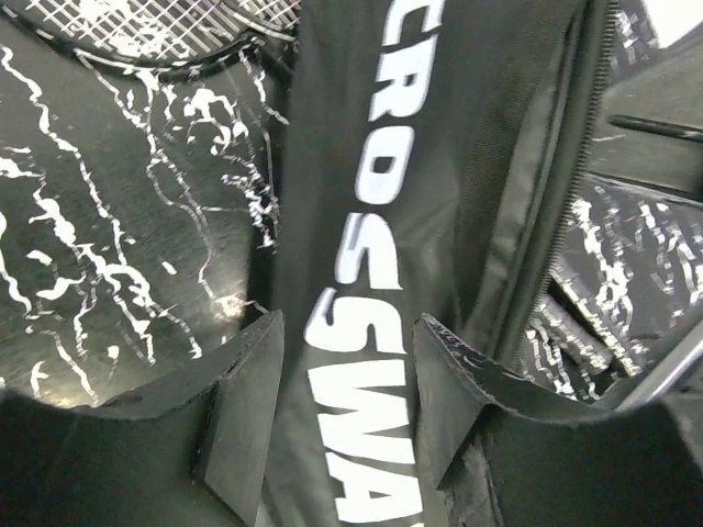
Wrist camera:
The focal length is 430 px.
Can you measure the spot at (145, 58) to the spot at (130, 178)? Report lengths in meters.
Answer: The spot at (145, 58) and the spot at (130, 178) sit about 0.081 m from each other.
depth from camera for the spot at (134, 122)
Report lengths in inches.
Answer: The depth of the spot at (134, 122) is 10.7 in.
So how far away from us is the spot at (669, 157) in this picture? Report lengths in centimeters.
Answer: The depth of the spot at (669, 157) is 15.5 cm.
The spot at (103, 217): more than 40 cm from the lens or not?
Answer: no
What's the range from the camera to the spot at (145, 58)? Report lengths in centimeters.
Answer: The camera is separated from the spot at (145, 58) by 27.7 cm.
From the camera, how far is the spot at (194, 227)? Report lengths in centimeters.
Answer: Relative to the camera, the spot at (194, 227) sits at a depth of 28.2 cm.
